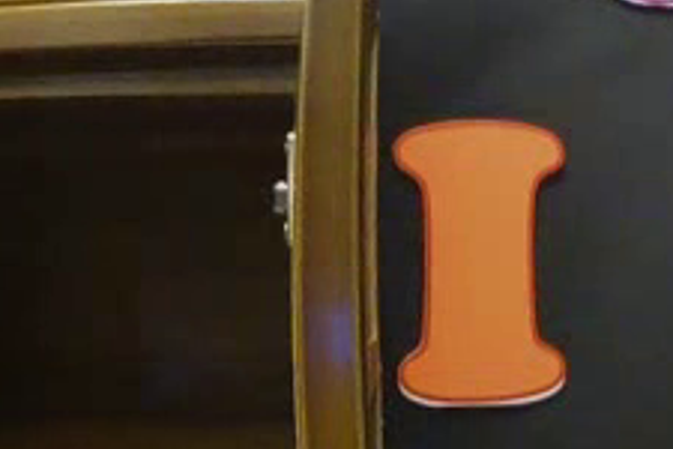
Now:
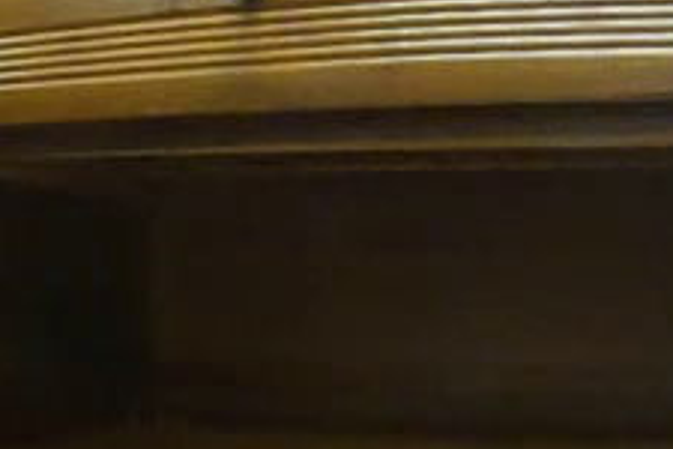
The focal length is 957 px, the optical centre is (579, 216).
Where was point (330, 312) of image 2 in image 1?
out of view
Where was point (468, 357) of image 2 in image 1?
[98, 341]
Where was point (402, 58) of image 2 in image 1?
out of view
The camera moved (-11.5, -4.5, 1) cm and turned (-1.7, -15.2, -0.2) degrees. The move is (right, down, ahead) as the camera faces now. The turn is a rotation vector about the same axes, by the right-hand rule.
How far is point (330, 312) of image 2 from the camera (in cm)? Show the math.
In image 1: out of view, so can't triangulate
Estimated depth: about 89.9 cm
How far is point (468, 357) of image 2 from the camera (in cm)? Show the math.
In image 1: (98, 341)
Lens distortion: too large to triangulate
Estimated depth: about 88.5 cm
